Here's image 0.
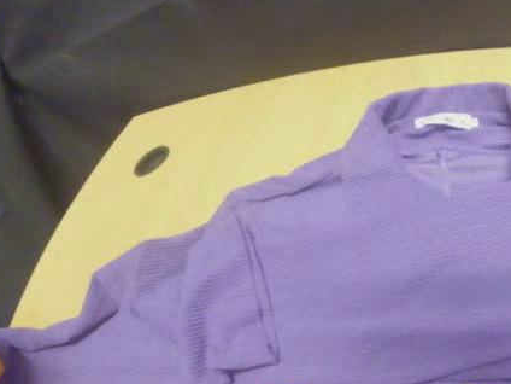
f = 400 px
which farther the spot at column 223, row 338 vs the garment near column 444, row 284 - the spot at column 223, row 338
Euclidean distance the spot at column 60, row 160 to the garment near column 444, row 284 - 88.3 cm
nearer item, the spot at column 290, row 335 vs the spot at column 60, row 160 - the spot at column 290, row 335
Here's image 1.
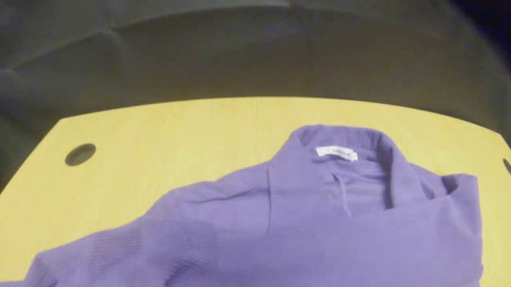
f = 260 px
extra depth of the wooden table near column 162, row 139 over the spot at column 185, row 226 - 15.5 cm
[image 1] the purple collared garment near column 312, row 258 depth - 20.0 cm
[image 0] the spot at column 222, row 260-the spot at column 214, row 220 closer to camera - the spot at column 222, row 260
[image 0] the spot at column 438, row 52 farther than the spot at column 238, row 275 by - 15.9 cm
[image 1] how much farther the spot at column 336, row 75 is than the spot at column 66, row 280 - 29.3 cm
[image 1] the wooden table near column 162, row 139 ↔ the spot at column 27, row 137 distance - 48.1 cm
